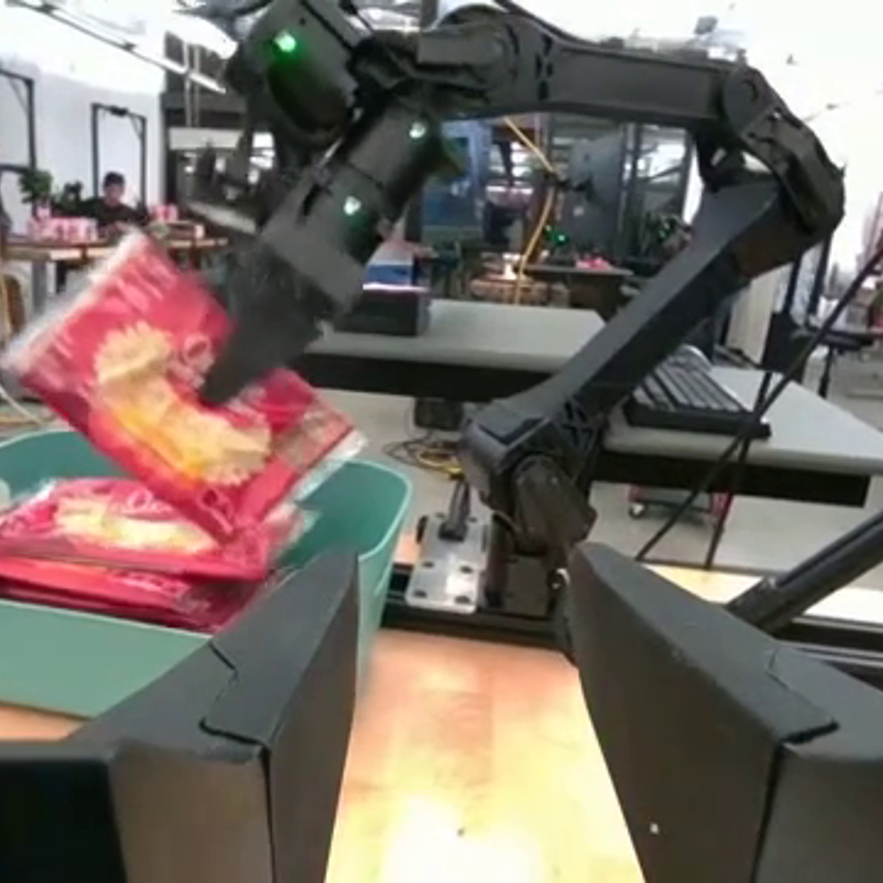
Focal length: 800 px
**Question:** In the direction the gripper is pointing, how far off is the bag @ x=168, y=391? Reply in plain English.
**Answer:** Looks like 30.4 centimeters.

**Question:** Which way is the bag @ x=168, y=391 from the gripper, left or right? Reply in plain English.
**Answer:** left

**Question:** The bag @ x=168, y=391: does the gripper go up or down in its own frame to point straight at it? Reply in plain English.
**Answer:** Move the gripper down.

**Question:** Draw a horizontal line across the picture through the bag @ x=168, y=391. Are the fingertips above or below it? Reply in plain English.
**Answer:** In the picture, the fingertips are below the bag @ x=168, y=391.

